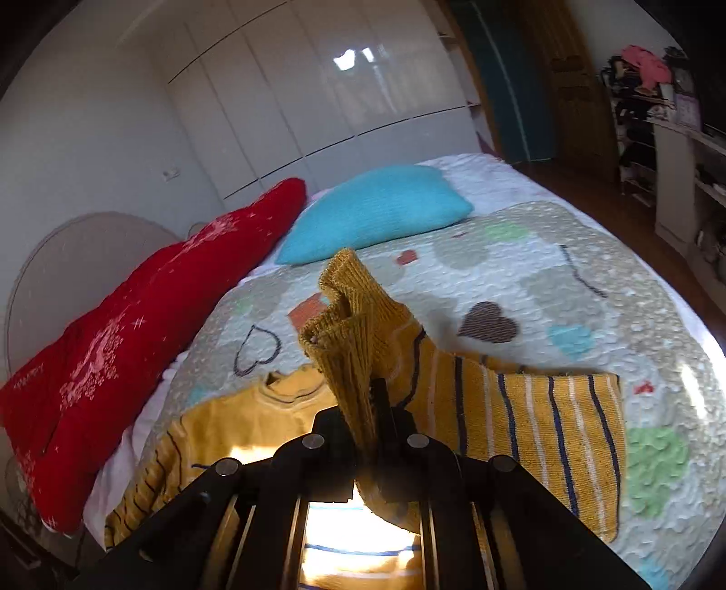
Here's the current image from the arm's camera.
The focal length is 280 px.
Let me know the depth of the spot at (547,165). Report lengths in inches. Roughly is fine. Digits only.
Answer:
80
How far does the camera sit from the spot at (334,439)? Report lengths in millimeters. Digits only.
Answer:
81
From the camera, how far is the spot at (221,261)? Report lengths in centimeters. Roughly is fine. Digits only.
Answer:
71
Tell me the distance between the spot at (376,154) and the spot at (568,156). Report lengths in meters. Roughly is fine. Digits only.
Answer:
2.00
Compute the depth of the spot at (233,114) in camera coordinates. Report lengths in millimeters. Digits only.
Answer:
1585
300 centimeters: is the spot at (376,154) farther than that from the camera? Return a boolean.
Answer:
false
